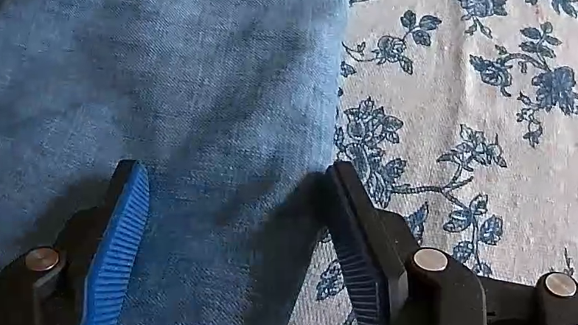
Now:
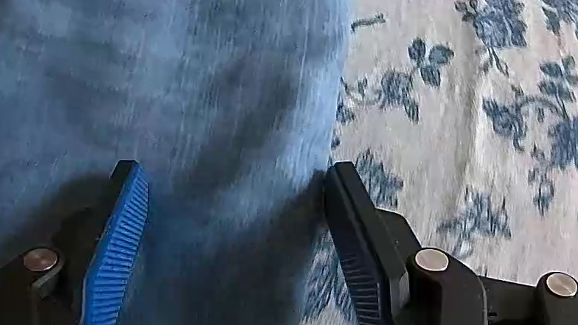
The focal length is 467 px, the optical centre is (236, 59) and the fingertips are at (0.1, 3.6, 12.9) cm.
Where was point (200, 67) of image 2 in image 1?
[217, 23]
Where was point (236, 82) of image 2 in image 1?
[249, 37]
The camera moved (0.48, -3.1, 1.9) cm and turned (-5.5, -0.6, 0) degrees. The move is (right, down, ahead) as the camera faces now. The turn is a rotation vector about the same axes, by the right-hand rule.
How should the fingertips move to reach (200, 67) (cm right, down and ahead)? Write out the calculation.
Match in image 1: (217, 23)
Lens distortion: small
With the camera's turn undone = (217, 23) rotated by (5.5, 0.6, 0) degrees = (222, -23)
Shift in y = -23 − 67 = -90 px
Pixels from centre = -23 − 59 = -82 px
Depth = (focal length × move down − pixels from centre × move ahead) / shift = (467 × (-3.1) − (-82) × 1.9) / (-90) = (-1447.7 − (-155.8)) / (-90) = -1291.9 / (-90) = 14.4 cm
Right of the camera = (x − centre x) × depth / focal length = (200 − 236) × 14.4 / 467 = -1.1 cm
Down from the camera = (y − centre y) × depth / focal length = (67 − 59) × 14.4 / 467 = 0.2 cm
Offset = (right, down, depth) − fingertips = (-1.1, 0.2, 14.4) − (0.1, 3.6, 12.9) = (-1.2, -3.4, 1.5) cm
Between the fingers? no
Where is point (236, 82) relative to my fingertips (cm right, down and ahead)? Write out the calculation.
Match in image 1: (249, 37)
Lens distortion: small
With the camera's turn undone = (249, 37) rotated by (5.5, 0.6, 0) degrees = (254, -8)
Shift in y = -8 − 82 = -90 px
Pixels from centre = -8 − 59 = -67 px
Depth = (focal length × move down − pixels from centre × move ahead) / shift = (467 × (-3.1) − (-67) × 1.9) / (-90) = (-1447.7 − (-127.3)) / (-90) = -1320.4 / (-90) = 14.7 cm
Right of the camera = (x − centre x) × depth / focal length = (236 − 236) × 14.7 / 467 = 0.0 cm
Down from the camera = (y − centre y) × depth / focal length = (82 − 59) × 14.7 / 467 = 0.7 cm
Offset = (right, down, depth) − fingertips = (0.0, 0.7, 14.7) − (0.1, 3.6, 12.9) = (-0.1, -2.9, 1.8) cm
Between the fingers? no
